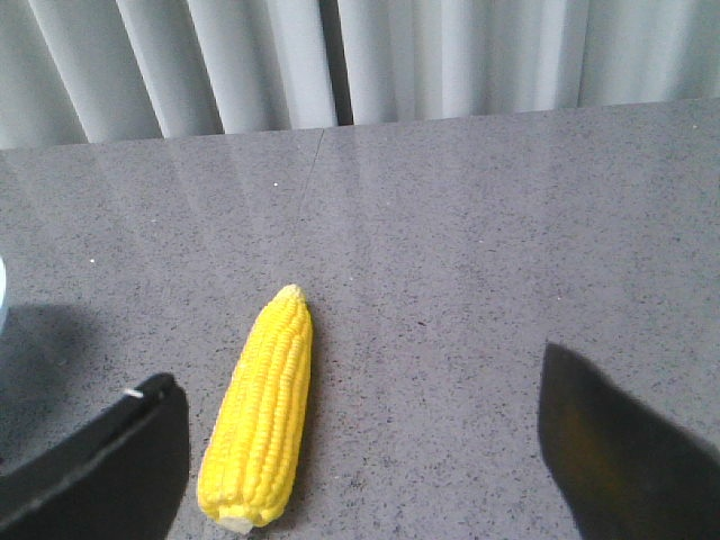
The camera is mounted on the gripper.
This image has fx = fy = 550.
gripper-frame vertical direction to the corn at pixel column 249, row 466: down
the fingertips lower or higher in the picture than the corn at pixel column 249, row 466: higher
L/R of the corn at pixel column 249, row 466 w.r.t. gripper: left
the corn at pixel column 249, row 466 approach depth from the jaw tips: 135 mm
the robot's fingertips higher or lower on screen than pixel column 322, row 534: higher
